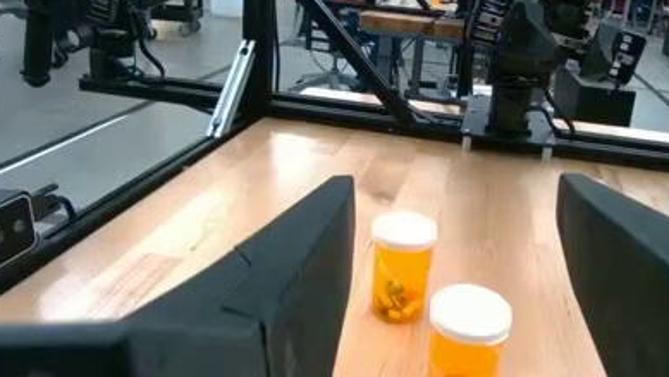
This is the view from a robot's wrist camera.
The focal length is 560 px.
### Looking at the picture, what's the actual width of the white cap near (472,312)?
4.5 centimetres

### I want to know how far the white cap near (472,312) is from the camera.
30.3 centimetres

